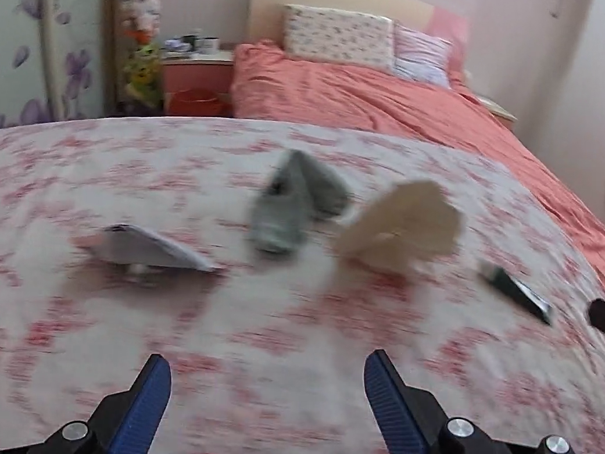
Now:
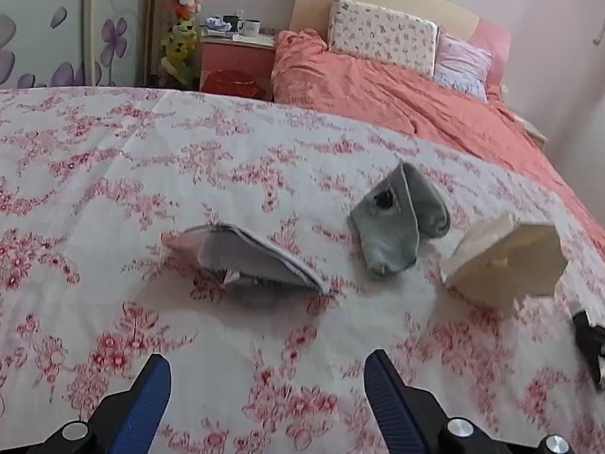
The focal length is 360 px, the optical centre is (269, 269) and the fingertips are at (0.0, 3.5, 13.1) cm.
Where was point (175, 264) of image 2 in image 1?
[95, 263]
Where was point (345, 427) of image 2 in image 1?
[227, 387]
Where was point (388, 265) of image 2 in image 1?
[278, 244]
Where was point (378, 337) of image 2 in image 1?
[267, 308]
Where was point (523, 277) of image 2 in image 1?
[418, 239]
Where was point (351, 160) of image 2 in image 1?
[265, 158]
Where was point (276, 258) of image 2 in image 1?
[160, 247]
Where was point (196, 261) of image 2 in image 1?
[102, 257]
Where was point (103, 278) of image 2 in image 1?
[38, 280]
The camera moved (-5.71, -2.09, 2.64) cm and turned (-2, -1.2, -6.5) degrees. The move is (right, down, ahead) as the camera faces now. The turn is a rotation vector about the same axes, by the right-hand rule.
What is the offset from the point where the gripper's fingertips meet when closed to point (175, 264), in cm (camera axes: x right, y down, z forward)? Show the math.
Same point in image 1: (95, 263)
Lens distortion: too large to triangulate
Depth by eye ≈ 19.0 cm
Right of the camera = (x − centre x) × depth ÷ focal length = (175 − 269) × 19.0 ÷ 360 = -5.0 cm
Down from the camera = (y − centre y) × depth ÷ focal length = (264 − 269) × 19.0 ÷ 360 = -0.3 cm
From the fingertips = (right, down, depth) − fingertips = (-5.0, -0.3, 19.0) − (0.0, 3.5, 13.1) = (-5.0, -3.8, 5.9) cm
Between the fingers? no
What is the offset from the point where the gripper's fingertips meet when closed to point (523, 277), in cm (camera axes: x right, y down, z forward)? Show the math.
Same point in image 1: (418, 239)
Lens distortion: too large to triangulate
Depth by eye ≈ 17.4 cm
Right of the camera ≈ 15.0 cm
Down from the camera ≈ 0.5 cm
From the fingertips = (right, down, depth) − fingertips = (15.0, 0.5, 17.4) − (0.0, 3.5, 13.1) = (15.0, -3.0, 4.3) cm
Between the fingers? no
